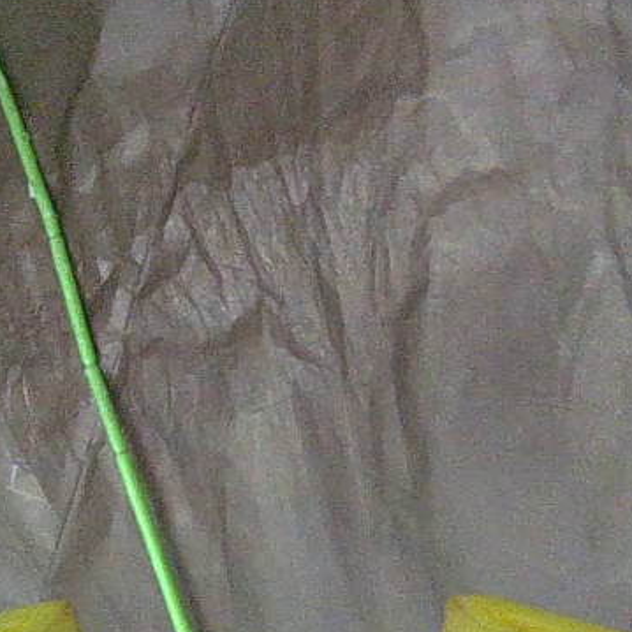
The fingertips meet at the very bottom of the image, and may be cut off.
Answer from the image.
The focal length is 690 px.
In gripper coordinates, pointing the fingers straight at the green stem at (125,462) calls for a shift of 48 millimeters to the left and 69 millimeters down.
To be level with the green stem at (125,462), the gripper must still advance 150 millimeters.
